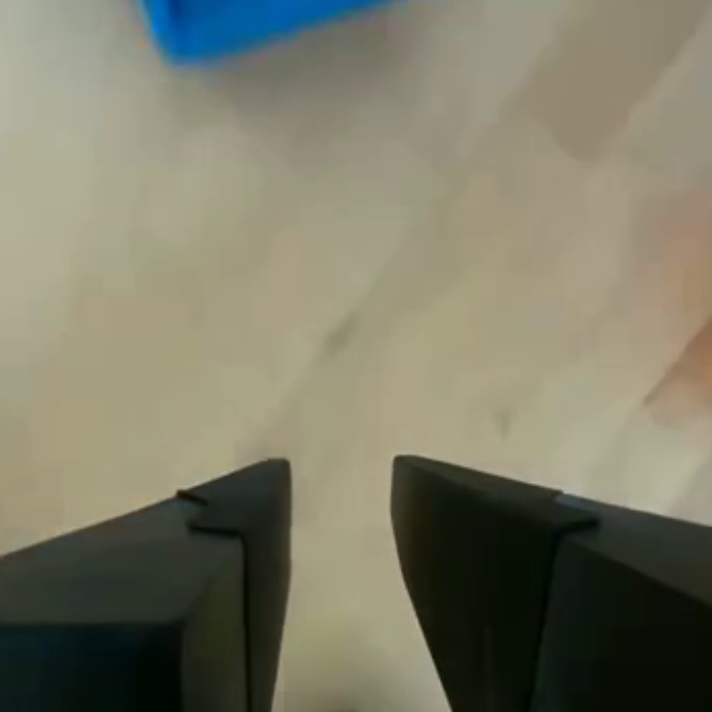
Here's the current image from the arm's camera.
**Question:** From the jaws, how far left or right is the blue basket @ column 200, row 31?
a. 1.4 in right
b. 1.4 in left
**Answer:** b

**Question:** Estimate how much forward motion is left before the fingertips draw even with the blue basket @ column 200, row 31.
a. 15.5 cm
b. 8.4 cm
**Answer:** a

